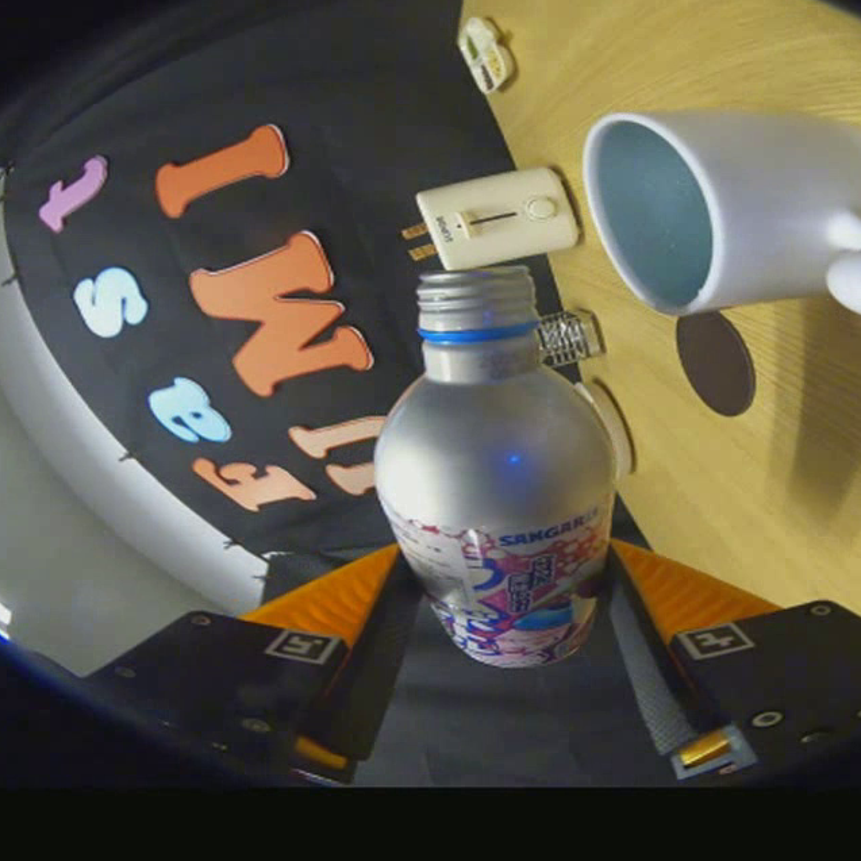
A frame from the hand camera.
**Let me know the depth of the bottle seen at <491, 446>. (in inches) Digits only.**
3.8

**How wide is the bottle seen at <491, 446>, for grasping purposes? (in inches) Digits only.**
2.4

